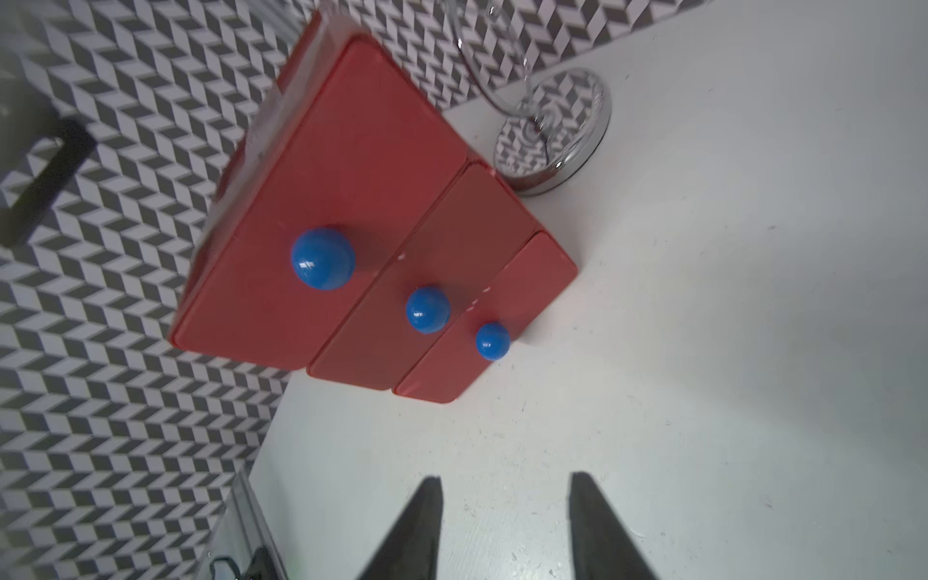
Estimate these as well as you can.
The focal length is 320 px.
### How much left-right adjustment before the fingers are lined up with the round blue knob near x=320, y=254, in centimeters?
left 8.5 centimeters

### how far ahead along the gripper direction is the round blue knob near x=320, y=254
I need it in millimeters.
95 millimeters

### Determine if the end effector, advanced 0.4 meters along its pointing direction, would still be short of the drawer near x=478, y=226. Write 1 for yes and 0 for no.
0

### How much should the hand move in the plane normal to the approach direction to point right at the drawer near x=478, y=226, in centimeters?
left 0.4 centimeters, then up 3.0 centimeters

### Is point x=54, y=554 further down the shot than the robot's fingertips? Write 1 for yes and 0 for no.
1

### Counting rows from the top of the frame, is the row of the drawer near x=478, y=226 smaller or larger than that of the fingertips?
smaller

